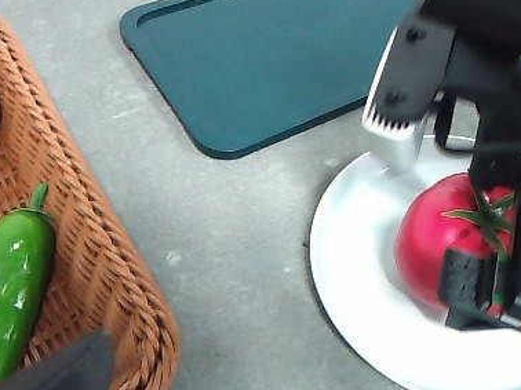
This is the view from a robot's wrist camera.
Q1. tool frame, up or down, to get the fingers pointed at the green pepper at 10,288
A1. down

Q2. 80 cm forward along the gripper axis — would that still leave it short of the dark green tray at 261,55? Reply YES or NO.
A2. NO

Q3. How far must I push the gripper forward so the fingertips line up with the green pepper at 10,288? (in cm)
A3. 17.1

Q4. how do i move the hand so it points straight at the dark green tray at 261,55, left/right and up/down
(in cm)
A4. 6.6 left, 0.2 up

